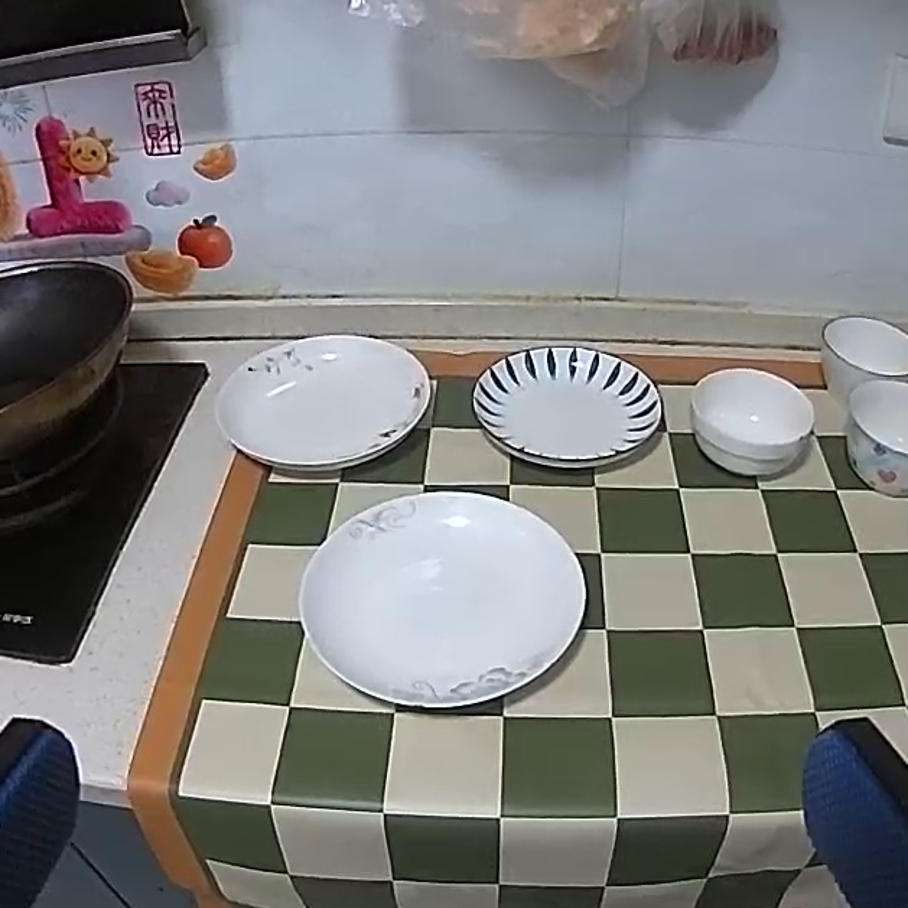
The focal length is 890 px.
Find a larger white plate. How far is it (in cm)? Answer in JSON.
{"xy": [433, 602], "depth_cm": 68.1}
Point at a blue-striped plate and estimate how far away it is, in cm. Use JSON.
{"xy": [562, 406], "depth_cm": 86.6}
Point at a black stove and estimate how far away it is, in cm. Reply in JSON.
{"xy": [0, 569], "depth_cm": 71.4}
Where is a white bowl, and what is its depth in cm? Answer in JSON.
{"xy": [900, 426], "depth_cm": 75.9}
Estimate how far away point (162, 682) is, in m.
0.628
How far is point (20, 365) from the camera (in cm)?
82.6
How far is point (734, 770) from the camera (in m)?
0.552
